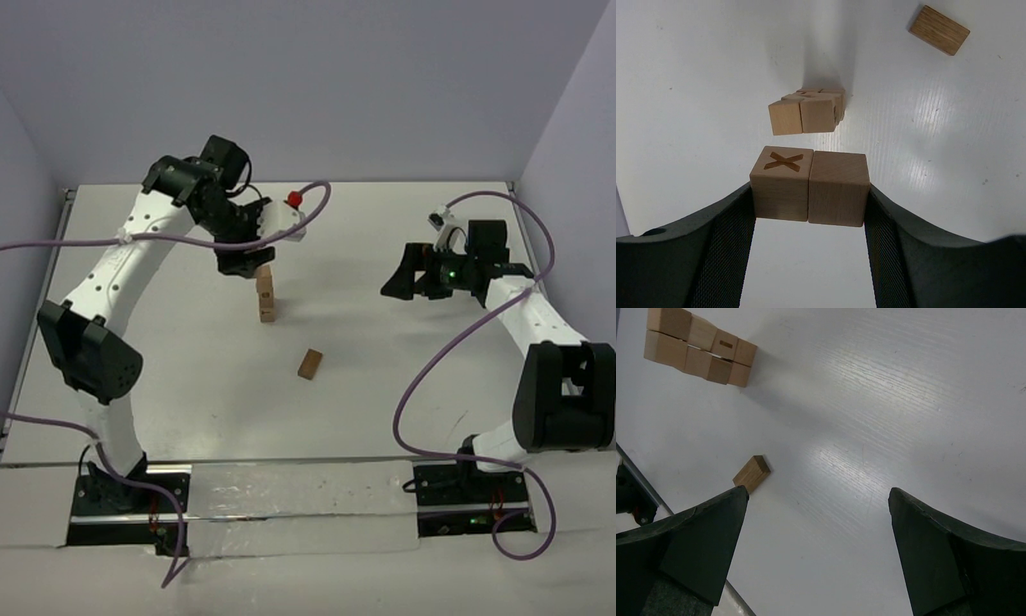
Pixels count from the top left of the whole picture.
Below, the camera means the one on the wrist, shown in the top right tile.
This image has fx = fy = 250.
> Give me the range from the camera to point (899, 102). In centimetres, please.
33.0 centimetres.
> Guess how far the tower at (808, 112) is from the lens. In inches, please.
9.1 inches.
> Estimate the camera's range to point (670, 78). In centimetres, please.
36.8 centimetres.
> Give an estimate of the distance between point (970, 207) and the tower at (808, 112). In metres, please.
0.293 metres.
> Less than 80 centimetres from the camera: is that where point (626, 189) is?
Yes.
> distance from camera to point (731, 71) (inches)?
13.8 inches.
